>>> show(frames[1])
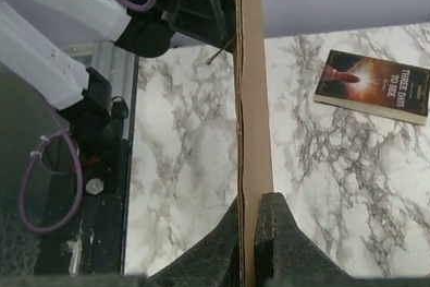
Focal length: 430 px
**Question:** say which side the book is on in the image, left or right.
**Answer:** right

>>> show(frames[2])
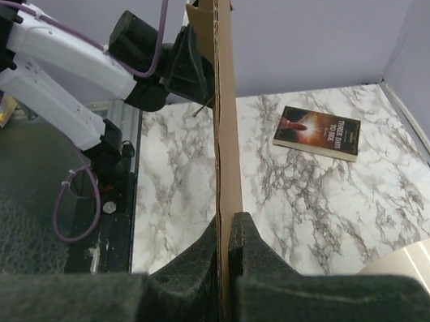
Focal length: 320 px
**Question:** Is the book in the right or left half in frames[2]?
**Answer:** right

